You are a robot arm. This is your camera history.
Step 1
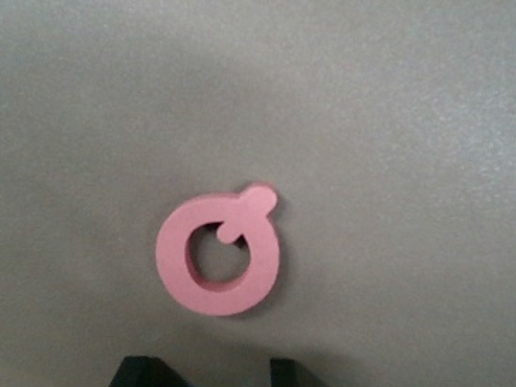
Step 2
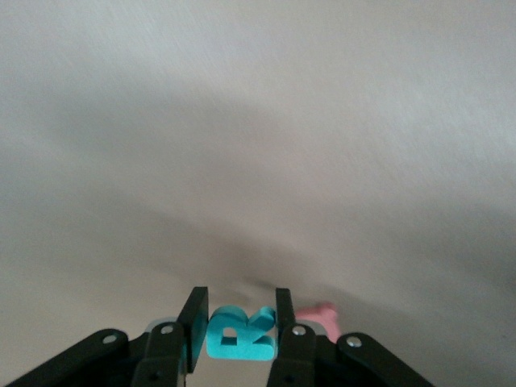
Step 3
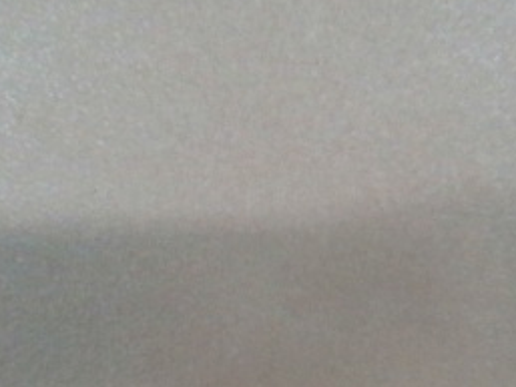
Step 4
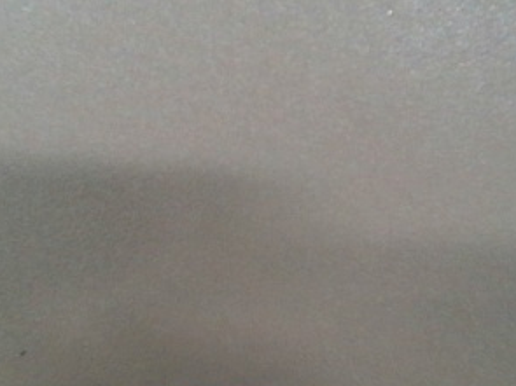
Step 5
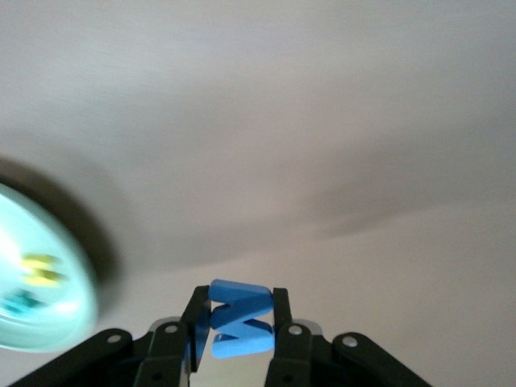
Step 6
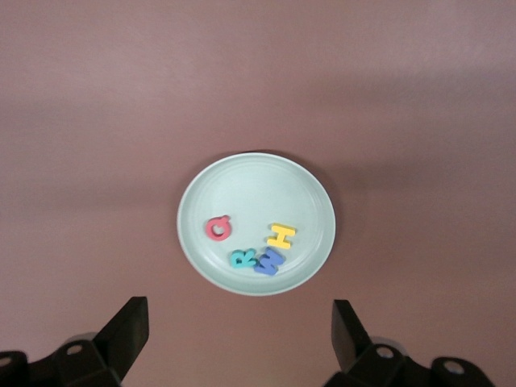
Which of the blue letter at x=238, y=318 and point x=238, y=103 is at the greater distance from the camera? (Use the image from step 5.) point x=238, y=103
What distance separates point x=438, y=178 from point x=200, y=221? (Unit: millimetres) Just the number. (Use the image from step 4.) 52
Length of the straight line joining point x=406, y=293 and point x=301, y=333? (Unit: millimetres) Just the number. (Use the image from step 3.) 20
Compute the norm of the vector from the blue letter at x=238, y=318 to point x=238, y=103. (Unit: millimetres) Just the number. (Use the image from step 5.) 130
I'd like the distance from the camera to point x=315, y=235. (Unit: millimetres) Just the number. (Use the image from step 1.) 149
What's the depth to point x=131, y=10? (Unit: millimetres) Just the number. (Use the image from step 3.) 141
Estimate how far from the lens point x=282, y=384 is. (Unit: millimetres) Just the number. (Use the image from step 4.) 153
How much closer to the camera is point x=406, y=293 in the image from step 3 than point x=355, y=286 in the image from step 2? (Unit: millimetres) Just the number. 54
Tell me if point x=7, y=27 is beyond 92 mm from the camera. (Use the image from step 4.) Yep.
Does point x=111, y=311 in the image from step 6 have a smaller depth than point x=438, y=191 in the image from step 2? Nope.
